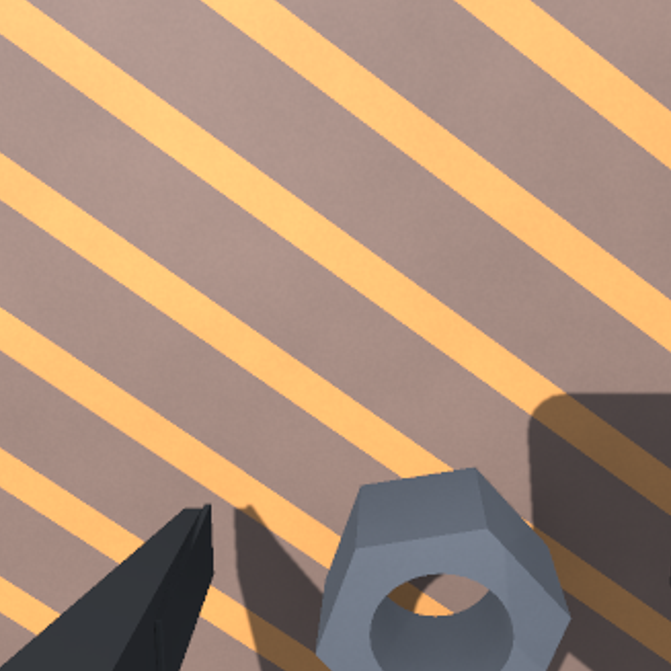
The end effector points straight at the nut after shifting 0.3 centimetres to the right and 2.5 centimetres down.
